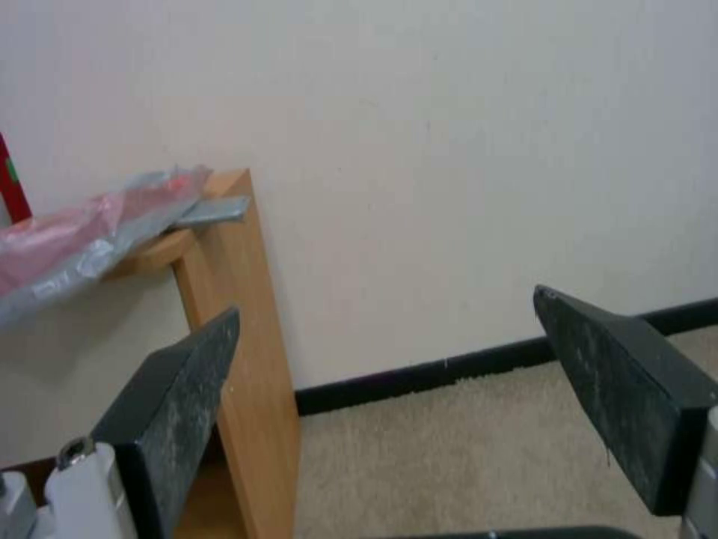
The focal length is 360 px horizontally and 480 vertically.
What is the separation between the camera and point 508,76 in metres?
0.693

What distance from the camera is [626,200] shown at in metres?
0.787

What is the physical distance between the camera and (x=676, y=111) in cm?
74.0

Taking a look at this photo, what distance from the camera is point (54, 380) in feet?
1.313

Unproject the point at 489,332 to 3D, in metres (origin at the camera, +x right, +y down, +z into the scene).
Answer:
(0.303, 0.108, 0.857)

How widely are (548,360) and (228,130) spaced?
0.818 meters

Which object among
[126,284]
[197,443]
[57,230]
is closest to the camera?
[197,443]

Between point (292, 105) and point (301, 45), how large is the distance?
0.258 ft

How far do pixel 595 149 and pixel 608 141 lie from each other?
0.091 ft

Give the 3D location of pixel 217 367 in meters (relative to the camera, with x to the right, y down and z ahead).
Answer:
(-0.042, 0.021, 0.106)

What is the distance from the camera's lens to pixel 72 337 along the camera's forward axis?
38.4 centimetres

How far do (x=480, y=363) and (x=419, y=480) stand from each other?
11.33 inches

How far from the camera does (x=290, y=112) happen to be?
0.674m

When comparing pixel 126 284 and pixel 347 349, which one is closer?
pixel 126 284

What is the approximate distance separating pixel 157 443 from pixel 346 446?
2.448 feet

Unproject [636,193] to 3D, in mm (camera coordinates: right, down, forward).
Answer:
(600, -126, 786)

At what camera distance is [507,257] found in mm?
804

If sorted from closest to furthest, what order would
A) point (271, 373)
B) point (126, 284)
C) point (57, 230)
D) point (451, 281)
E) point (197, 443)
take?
1. point (197, 443)
2. point (57, 230)
3. point (126, 284)
4. point (271, 373)
5. point (451, 281)

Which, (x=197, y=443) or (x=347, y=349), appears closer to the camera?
(x=197, y=443)

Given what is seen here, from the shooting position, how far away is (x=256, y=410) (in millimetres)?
528

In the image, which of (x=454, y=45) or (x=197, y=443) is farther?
(x=454, y=45)

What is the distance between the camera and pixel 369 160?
0.714 metres

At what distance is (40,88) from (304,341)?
0.586 metres
